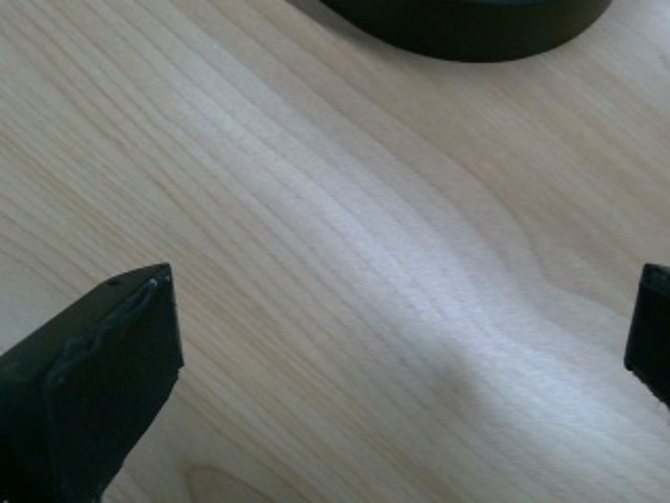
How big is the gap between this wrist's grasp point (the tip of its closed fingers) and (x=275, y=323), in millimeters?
53

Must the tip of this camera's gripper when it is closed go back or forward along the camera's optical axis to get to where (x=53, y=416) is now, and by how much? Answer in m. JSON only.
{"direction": "back", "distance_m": 0.054}

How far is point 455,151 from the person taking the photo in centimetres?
16.5

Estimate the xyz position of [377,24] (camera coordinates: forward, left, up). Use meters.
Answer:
(0.173, -0.017, 0.087)

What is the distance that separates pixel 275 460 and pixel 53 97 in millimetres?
150

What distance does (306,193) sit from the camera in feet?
0.527

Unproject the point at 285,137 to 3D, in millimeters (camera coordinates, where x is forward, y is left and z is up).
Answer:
(167, 18, 41)

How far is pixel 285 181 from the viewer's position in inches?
6.37

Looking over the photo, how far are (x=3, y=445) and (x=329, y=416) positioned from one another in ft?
0.314

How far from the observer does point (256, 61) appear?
0.176 metres

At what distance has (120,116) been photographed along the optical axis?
0.554ft

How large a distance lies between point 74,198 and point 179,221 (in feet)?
0.122

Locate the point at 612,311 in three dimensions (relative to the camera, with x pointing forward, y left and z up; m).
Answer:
(0.149, -0.095, -0.020)

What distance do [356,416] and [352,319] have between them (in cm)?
3.0

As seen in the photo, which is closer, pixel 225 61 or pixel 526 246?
pixel 526 246

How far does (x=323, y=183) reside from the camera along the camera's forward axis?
16.2 centimetres

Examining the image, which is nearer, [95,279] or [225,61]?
[95,279]

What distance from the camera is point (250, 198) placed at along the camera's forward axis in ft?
0.526

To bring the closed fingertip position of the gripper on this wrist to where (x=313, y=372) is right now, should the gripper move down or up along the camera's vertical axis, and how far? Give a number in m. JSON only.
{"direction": "down", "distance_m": 0.032}

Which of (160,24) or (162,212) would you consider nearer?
(162,212)

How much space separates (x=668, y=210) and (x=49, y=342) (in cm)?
18.9

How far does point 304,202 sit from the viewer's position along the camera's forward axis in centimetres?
16.0

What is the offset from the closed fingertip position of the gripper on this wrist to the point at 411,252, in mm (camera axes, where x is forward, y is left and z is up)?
(43, -11, 6)

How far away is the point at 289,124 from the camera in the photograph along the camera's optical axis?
0.168 metres

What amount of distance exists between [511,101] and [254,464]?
6.14 inches
